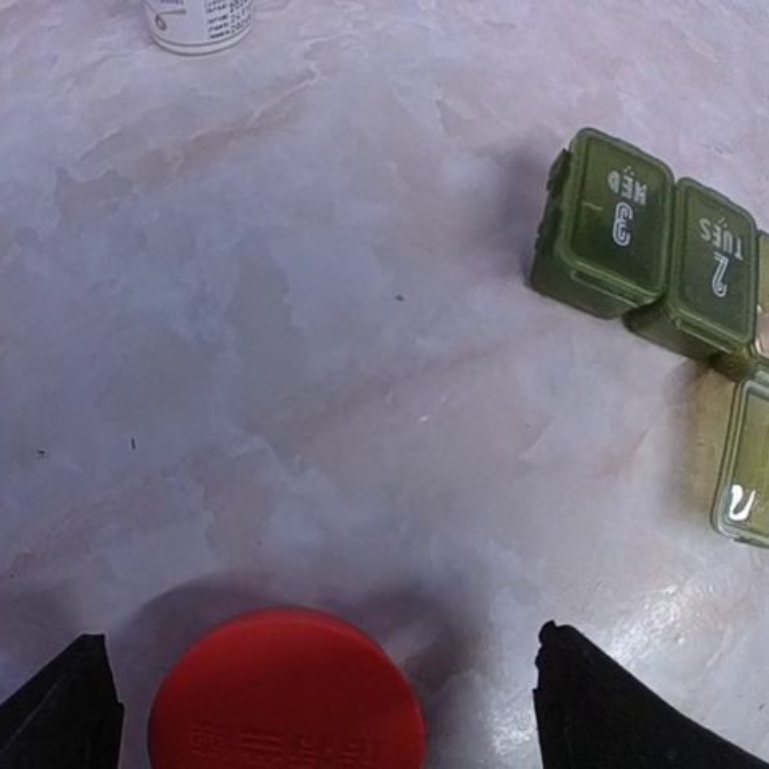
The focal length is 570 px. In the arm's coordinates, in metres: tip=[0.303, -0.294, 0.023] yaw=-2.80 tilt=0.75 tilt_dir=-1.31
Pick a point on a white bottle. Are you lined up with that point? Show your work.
White bottle: at (183, 24)
Spot straight below the gripper: (325, 665)
Error right in the picture ~ -0.038 m
Error up in the picture ~ 0.161 m
Picture right, in the arm's axes = (cos(yaw), sin(yaw)) = (cos(-2.80), sin(-2.80)) = (-0.942, -0.335)
Picture up, in the arm's axes = (-sin(yaw), cos(yaw)) = (0.335, -0.942)
Move = error right * picture right + error up * picture up = -0.038 * (-0.942, -0.335) + 0.161 * (0.335, -0.942) = (0.090, -0.139) m
Goal = tip + move = (0.303, -0.294) + (0.090, -0.139) = (0.393, -0.433) m
Distance to move = sqrt(0.090**2 + (-0.139)**2) = 0.166 m
Lined up (within 0.02 m)? 0.166 >= 0.02, so no
